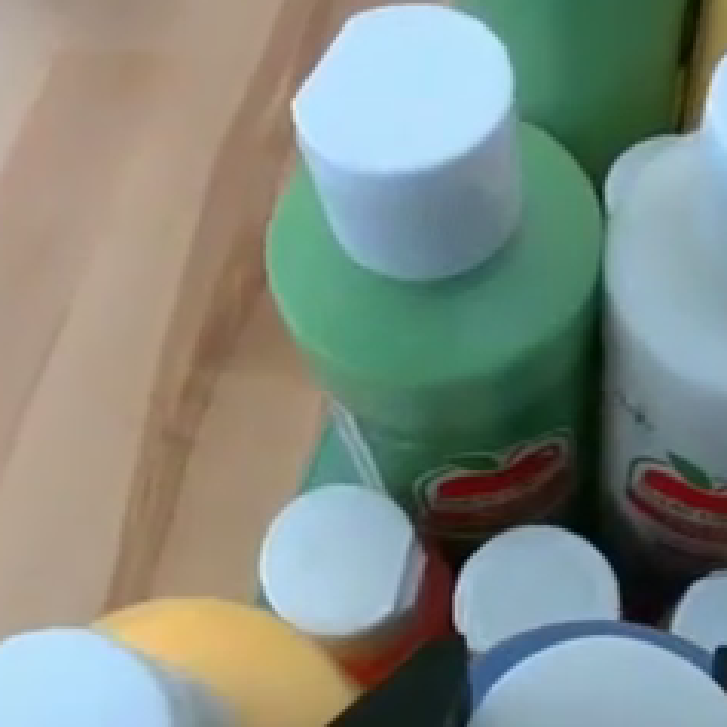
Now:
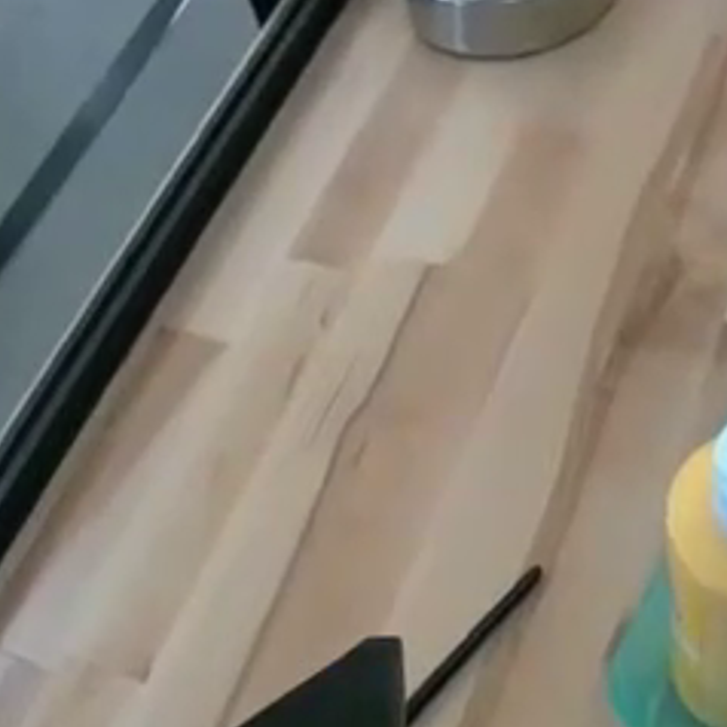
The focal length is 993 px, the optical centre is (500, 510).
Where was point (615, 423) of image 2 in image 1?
[194, 488]
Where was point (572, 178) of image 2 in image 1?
[129, 120]
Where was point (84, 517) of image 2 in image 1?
out of view
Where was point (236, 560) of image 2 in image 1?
out of view
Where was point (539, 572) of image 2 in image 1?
out of view
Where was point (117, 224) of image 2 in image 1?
out of view
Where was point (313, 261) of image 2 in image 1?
out of view
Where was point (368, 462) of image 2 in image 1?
out of view
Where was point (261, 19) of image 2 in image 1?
out of view
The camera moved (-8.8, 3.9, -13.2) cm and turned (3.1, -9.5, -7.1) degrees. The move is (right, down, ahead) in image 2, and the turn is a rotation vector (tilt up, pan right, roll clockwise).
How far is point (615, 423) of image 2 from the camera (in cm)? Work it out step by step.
Match in image 1: (194, 488)
Lens distortion: small
Corrected for the turn = (194, 488) rotated by (-3.1, 9.5, 7.1) degrees = (368, 515)
Parallax in x = 368 - 615 = -247 px
Pixels from centre = 368 - 500 = -132 px
Depth = (focal length * move right - pixels from centre * move ahead) / parallax = (993 * (-8.8) - (-132) * (-13.2)) / (-247) = (-8738.4 - 1742.4) / (-247) = -10480.8 / (-247) = 42.4 cm
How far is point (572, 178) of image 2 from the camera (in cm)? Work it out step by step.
Match in image 1: (129, 120)
Lens distortion: small
Corrected for the turn = (129, 120) rotated by (-3.1, 9.5, 7.1) degrees = (356, 165)
Parallax in x = 356 - 572 = -216 px
Pixels from centre = 356 - 500 = -144 px
Depth = (focal length * move right - pixels from centre * move ahead) / parallax = (993 * (-8.8) - (-144) * (-13.2)) / (-216) = (-8738.4 - 1900.8) / (-216) = -10639.2 / (-216) = 49.3 cm
